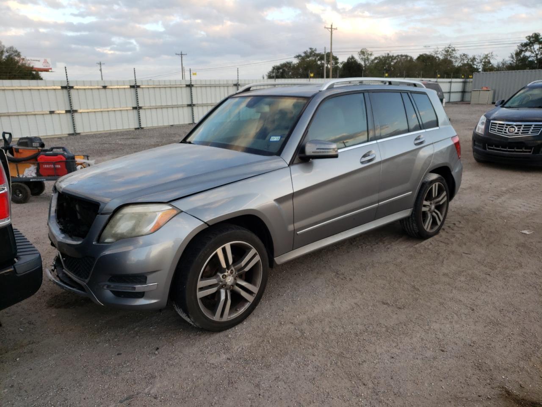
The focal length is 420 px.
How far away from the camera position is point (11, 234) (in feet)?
8.21

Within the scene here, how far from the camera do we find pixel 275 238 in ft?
11.0

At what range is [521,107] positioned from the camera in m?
9.31

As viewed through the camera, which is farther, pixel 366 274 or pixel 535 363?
pixel 366 274

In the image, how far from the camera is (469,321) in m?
3.26

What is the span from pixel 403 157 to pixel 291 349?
2.36 meters

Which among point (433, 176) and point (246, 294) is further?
point (433, 176)

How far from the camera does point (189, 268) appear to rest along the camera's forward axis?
2.84 m

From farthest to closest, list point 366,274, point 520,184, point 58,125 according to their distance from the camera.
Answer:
point 58,125 → point 520,184 → point 366,274

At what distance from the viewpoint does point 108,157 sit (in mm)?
11570

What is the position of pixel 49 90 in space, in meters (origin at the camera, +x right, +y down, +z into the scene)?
(-8.98, -4.59, 17.11)

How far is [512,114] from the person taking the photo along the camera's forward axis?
352 inches

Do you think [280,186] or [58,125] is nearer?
[280,186]

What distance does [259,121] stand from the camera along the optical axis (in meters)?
3.87

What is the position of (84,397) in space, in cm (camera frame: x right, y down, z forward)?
(-112, 116, 253)

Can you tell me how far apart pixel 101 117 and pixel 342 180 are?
1748 centimetres

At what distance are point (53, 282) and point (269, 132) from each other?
210 cm

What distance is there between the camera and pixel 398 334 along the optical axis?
3.12 metres

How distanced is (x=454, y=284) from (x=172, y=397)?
8.81ft

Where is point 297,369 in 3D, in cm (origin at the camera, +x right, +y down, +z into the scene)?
(17, 108, 275)

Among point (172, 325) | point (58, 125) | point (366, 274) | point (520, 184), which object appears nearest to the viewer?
point (172, 325)

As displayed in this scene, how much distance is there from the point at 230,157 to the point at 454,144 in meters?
2.97

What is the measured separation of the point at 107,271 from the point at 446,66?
267 feet
